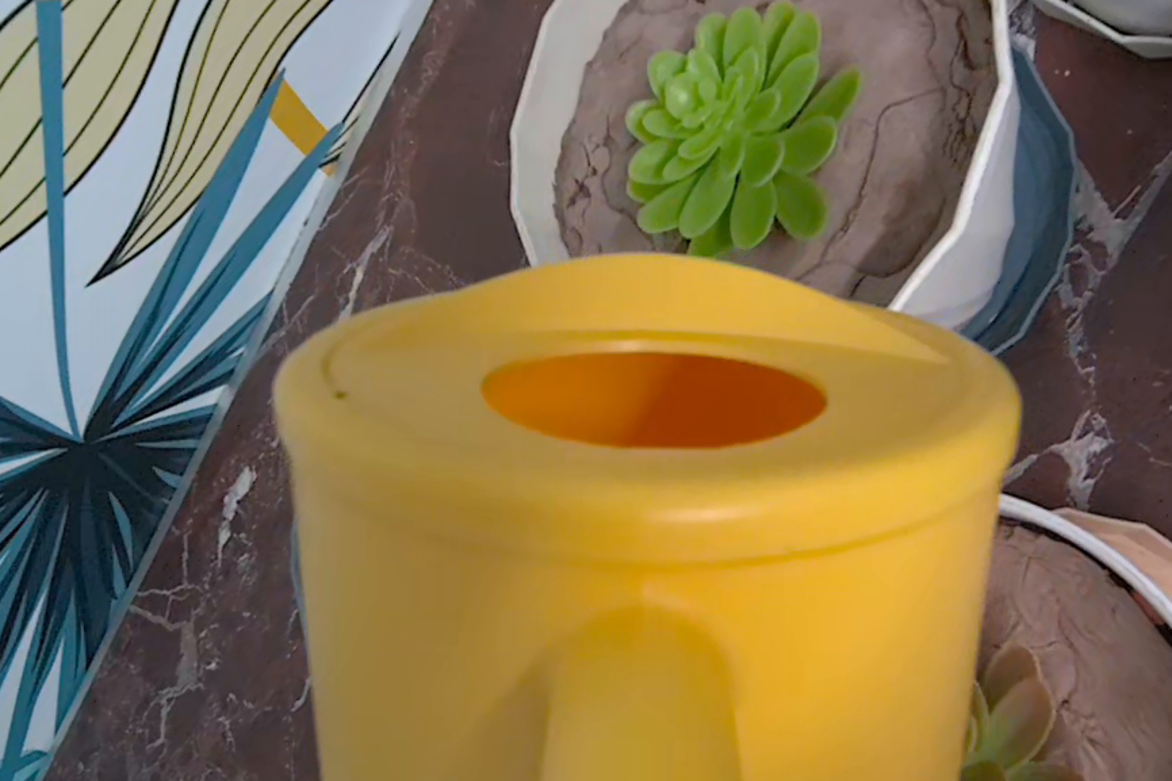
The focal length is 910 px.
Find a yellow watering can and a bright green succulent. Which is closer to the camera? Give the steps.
Yellow watering can: at (646, 474), depth: about 8.4 cm
Bright green succulent: at (735, 130), depth: about 23.4 cm
Compare the depths: 8.4 < 23.4
Closer to the camera: yellow watering can
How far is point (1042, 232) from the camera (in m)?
0.303
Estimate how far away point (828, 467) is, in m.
0.088
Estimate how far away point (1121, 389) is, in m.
0.296
